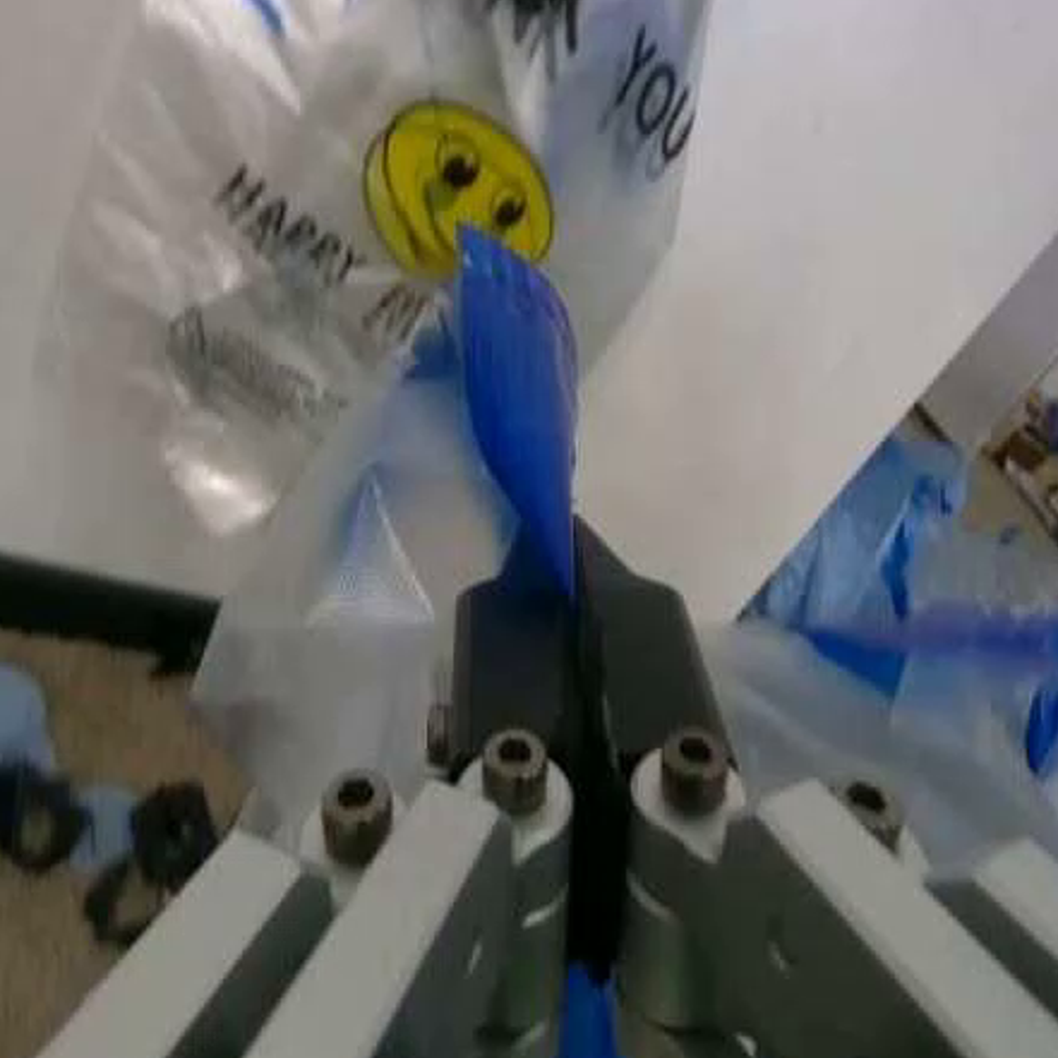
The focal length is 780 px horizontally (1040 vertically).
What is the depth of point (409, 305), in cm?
41.5
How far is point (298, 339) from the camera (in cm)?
40.1
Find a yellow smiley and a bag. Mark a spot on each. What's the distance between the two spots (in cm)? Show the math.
Yellow smiley: pixel (447, 166), depth: about 37.5 cm
Bag: pixel (303, 137), depth: about 35.4 cm
Gap in the image plane: about 6.5 cm
Depth gap = 37.5 - 35.4 = 2.1 cm
Straight-line distance = sqrt(gap in the image plane^2 + depth gap^2) = sqrt(6.5^2 + 2.1^2) = 6.8 cm
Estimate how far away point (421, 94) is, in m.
0.36
